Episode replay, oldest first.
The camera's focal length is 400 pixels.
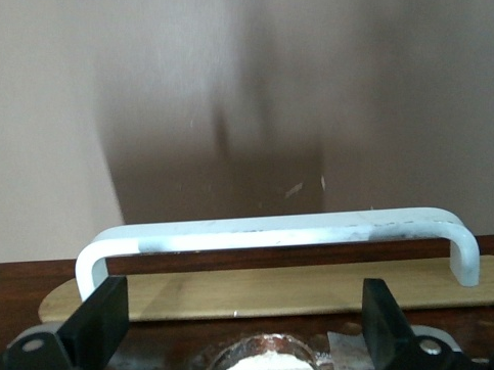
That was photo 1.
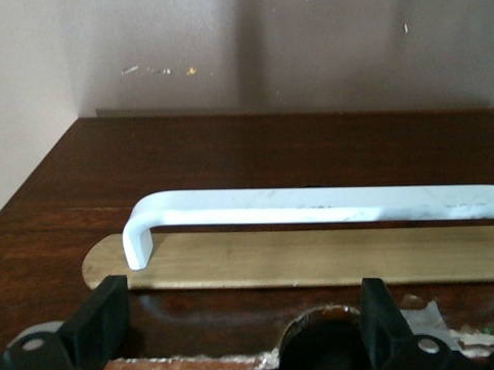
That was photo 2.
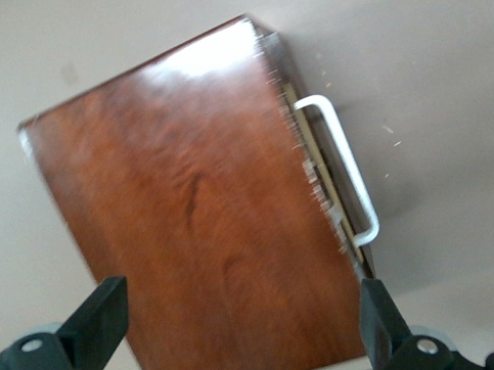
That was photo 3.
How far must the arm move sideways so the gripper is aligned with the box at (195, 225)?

Left by 6.1 cm.

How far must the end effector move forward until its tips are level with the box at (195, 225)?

21.4 cm.

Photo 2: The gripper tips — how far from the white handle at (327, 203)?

5.0 cm.

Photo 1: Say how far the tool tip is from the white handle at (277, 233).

2.9 cm.

